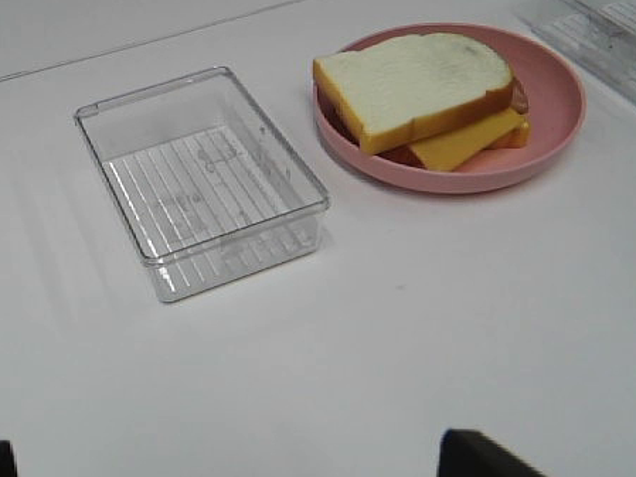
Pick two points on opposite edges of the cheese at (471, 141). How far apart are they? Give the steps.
True size ~ 9.3 cm
Edge pixels: (411, 163), (522, 123)
Apparent size = sqrt((522 - 411)**2 + (163 - 123)**2) = 118 px
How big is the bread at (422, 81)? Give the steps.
True size ~ 13.3 cm
Edge pixels: (336, 109), (500, 57)
Apparent size = sqrt((500 - 336)**2 + (109 - 57)**2) = 172 px
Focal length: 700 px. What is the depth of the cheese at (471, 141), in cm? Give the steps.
Depth = focal length * true size / apparent size = 700 * 9.3 / 118 = 55.2 cm
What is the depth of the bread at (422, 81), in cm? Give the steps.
Depth = focal length * true size / apparent size = 700 * 13.3 / 172 = 54.1 cm
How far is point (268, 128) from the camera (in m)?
0.518
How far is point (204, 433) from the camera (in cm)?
40.7
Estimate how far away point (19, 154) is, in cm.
60.0
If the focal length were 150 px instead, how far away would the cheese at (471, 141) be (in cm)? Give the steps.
Depth = focal length * true size / apparent size = 150 * 9.3 / 118 = 11.8 cm
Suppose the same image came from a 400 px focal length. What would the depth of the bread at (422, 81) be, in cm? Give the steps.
Depth = focal length * true size / apparent size = 400 * 13.3 / 172 = 30.9 cm
